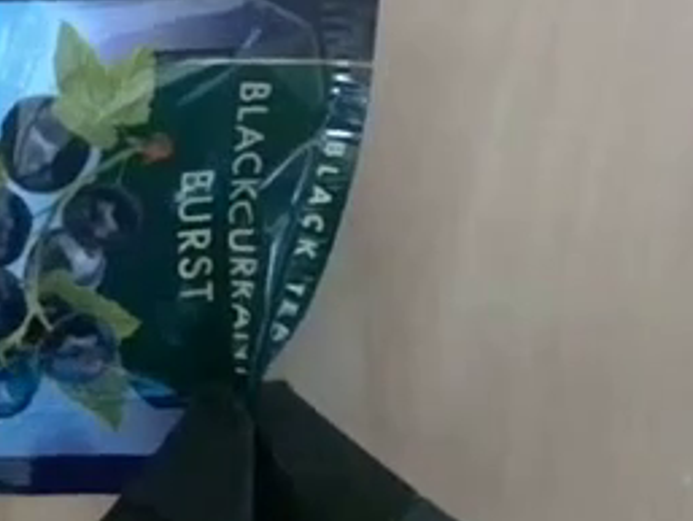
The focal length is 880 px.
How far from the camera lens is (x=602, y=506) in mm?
96

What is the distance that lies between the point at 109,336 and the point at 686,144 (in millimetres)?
59

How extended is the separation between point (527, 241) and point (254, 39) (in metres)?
0.03

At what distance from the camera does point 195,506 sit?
7.0cm

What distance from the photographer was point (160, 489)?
0.237ft

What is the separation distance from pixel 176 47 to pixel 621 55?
42 mm

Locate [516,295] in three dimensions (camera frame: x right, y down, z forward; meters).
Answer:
(0.016, 0.004, 0.093)

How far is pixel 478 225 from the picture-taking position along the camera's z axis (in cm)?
9.2

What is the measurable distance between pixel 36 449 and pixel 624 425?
0.06 metres

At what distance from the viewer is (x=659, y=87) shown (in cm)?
9.3

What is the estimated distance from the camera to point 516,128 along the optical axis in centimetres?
9.1

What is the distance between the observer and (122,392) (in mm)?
85

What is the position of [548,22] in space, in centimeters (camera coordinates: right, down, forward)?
(1.8, -2.2, 9.0)

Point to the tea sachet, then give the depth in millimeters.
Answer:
(12, 222), 79 millimeters

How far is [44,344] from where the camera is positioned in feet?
0.27
